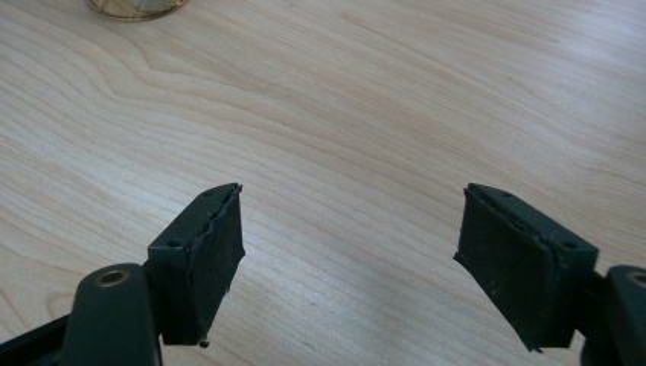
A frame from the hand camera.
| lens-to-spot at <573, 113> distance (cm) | 19.7 |
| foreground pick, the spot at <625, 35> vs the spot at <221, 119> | spot at <221, 119> |
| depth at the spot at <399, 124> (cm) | 18.3 |
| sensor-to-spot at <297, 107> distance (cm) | 18.4 |
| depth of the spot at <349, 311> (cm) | 13.3 |
